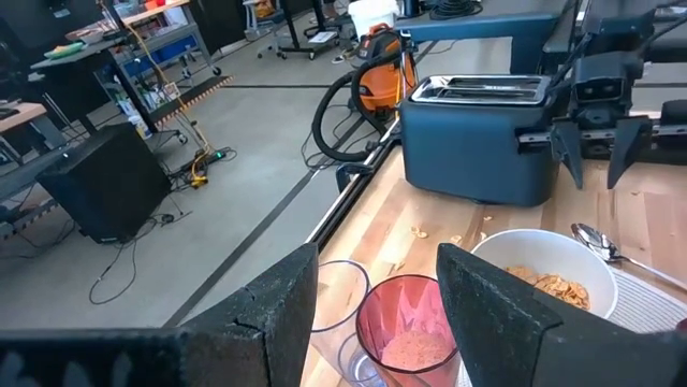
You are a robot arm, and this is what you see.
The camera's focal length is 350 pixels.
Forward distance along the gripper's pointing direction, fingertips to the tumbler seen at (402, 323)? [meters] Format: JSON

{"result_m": 0.183}

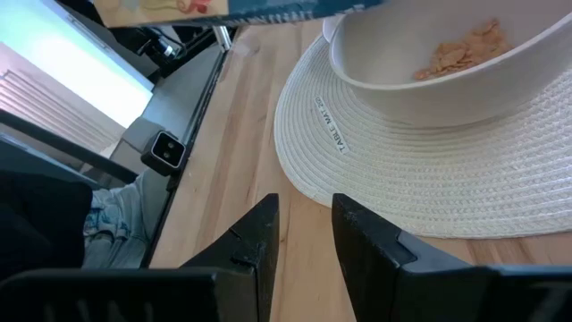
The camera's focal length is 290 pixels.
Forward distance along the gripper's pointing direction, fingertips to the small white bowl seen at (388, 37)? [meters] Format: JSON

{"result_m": 0.153}

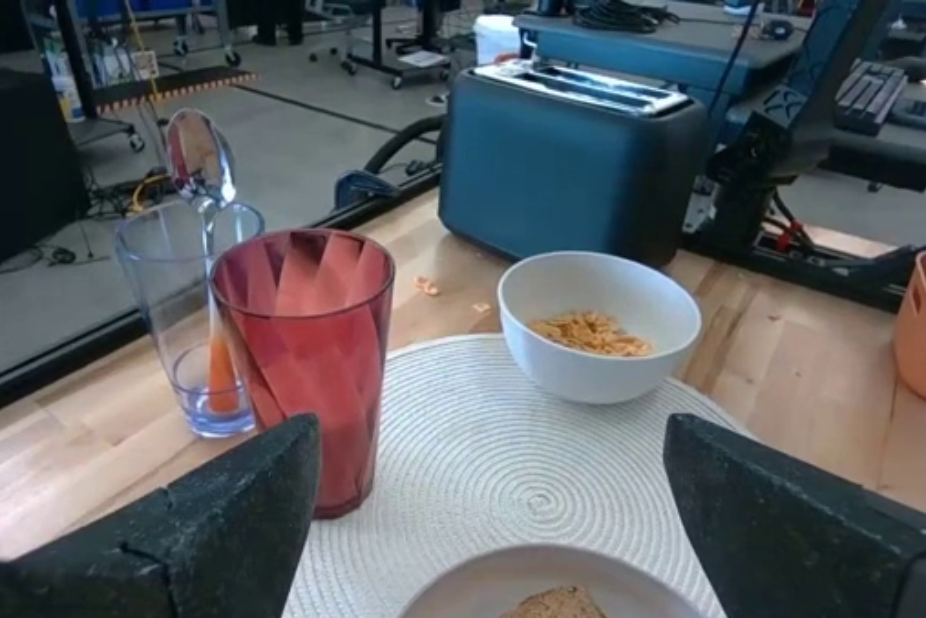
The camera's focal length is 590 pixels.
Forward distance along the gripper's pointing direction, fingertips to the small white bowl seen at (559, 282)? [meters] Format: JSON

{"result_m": 0.388}

